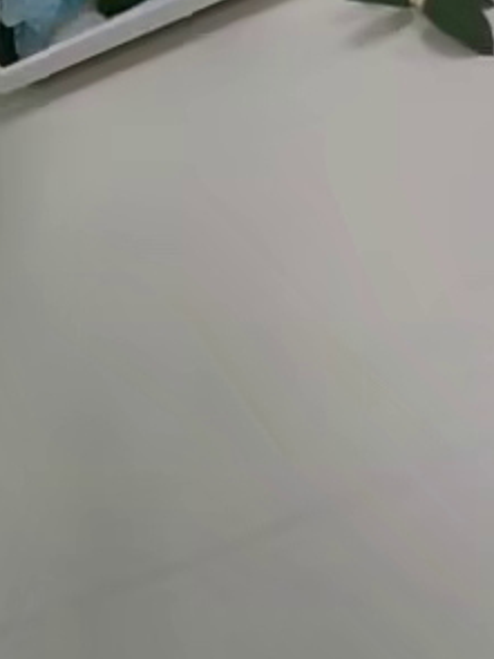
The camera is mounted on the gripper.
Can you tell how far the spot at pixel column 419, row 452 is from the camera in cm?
47 centimeters
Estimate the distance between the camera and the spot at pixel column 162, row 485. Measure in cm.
50 centimeters
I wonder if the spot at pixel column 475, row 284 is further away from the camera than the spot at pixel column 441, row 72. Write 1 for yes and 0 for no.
0
